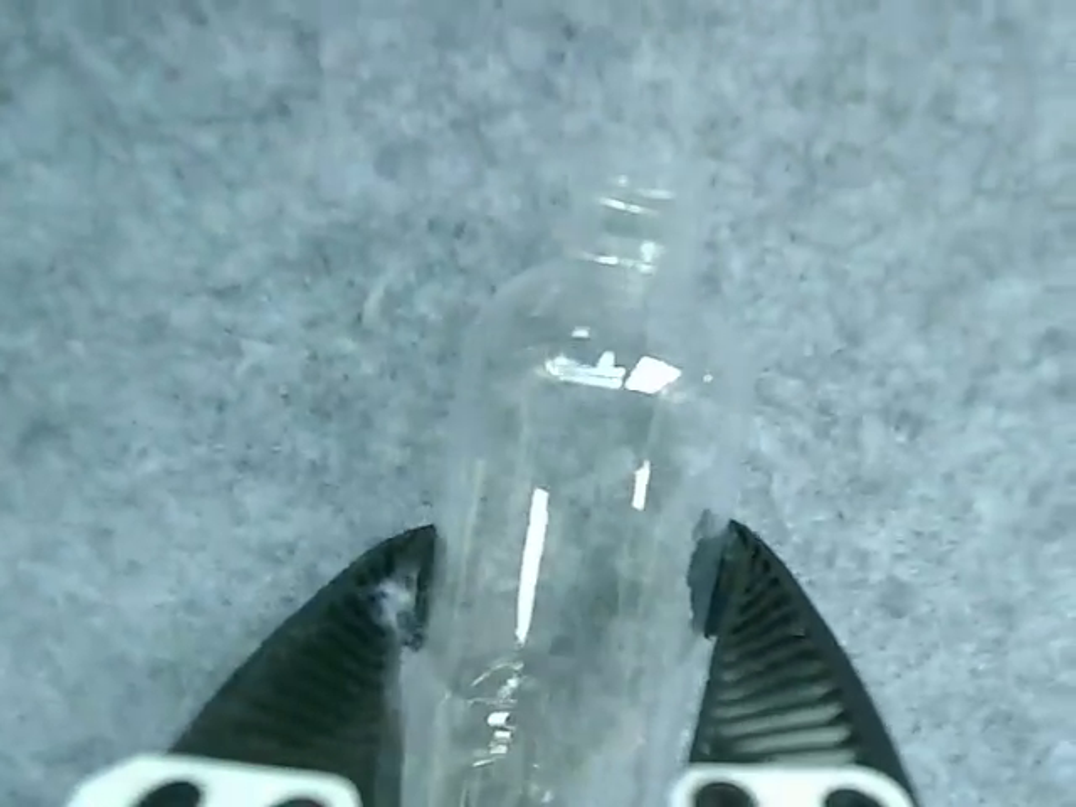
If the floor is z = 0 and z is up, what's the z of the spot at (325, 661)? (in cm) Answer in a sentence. Its height is 4.1 cm.
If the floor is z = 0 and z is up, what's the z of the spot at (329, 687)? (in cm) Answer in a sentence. It's 4.5 cm up.
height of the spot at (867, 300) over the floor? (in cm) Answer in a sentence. Its height is 0.0 cm.
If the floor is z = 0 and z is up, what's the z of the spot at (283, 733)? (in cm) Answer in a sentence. It's 5.3 cm up.
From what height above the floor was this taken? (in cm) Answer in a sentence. It's 12.3 cm up.
